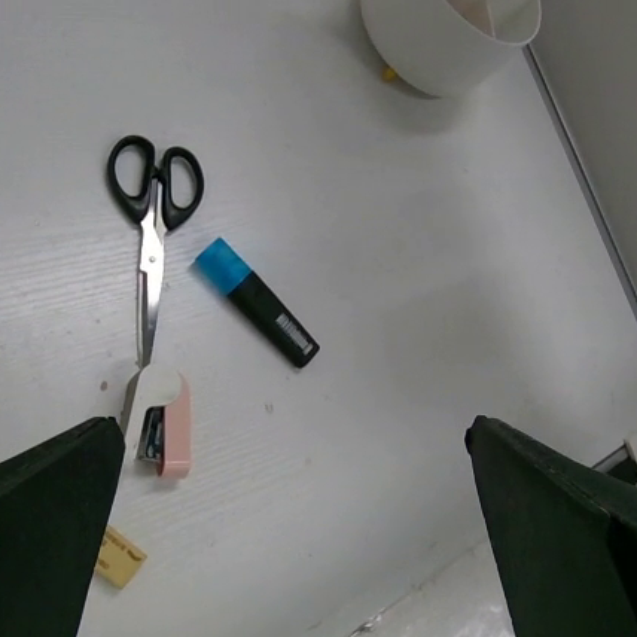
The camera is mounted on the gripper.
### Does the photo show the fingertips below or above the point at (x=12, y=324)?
The fingertips appear below the point at (x=12, y=324) in the photo.

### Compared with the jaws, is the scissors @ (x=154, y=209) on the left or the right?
From what I can see, left.

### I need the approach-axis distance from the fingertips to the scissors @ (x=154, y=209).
24.0 cm ahead.

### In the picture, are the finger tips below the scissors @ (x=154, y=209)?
Yes.

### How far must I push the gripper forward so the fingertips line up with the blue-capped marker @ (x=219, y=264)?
Close to 21.5 cm.

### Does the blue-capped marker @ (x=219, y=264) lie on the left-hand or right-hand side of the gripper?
Left, no doubt.

